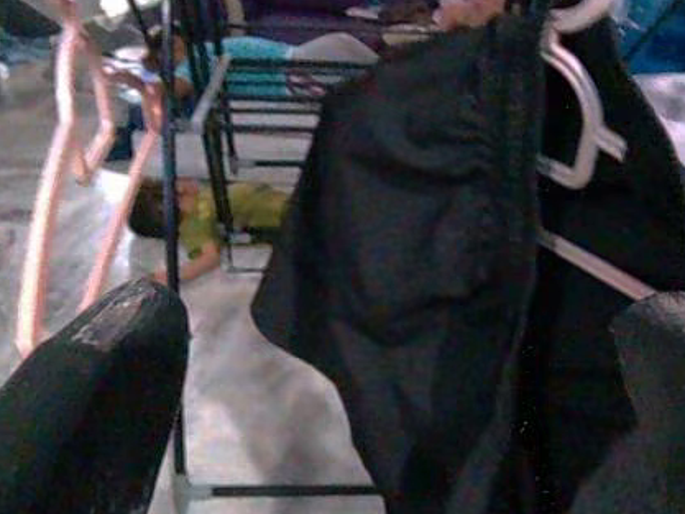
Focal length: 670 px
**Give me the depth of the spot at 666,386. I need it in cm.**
8.8

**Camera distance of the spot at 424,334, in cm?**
38.7

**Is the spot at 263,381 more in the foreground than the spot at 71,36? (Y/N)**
N.

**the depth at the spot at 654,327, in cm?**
9.0

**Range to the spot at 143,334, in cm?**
8.3

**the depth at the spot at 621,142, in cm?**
30.8

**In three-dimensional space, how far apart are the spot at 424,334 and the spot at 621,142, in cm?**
15.1

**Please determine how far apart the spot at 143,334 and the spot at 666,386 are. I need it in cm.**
6.9

